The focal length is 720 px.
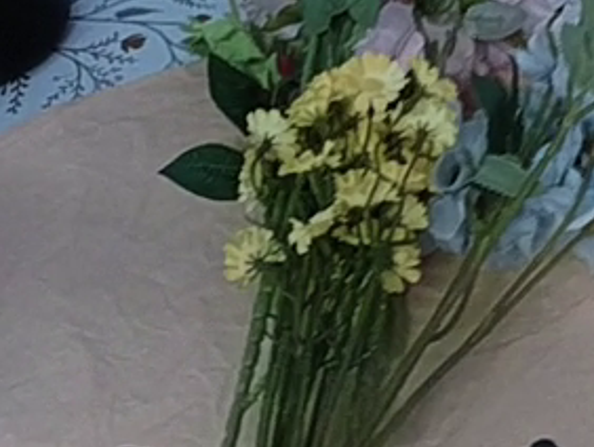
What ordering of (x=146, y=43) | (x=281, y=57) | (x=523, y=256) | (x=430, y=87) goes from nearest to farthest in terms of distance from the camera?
(x=430, y=87), (x=523, y=256), (x=281, y=57), (x=146, y=43)

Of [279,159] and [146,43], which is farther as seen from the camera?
[146,43]

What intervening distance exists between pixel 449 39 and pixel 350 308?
0.410 feet

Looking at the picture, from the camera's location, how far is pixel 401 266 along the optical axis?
0.246 meters

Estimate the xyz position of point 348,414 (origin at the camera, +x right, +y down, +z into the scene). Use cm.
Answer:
(1.6, 6.3, 23.0)

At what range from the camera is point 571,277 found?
0.859ft

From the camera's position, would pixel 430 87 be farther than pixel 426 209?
No

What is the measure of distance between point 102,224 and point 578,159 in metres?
0.206

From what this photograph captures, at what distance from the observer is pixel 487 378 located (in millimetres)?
247

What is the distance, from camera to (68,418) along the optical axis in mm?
266

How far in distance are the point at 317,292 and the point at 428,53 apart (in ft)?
0.367

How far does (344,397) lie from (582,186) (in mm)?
117

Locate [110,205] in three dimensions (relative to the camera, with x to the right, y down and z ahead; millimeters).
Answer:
(-85, -7, 320)

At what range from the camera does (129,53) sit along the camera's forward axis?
392mm

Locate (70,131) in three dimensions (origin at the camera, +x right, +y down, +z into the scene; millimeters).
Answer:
(-113, -43, 343)

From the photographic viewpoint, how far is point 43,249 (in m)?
0.312

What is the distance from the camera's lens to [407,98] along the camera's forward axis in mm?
239

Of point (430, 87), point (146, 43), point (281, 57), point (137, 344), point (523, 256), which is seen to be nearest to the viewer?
point (430, 87)

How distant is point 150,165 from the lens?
33.1 cm

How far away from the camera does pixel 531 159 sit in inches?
10.38

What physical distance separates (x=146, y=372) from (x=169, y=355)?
0.037ft

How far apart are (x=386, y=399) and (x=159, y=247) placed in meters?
0.125
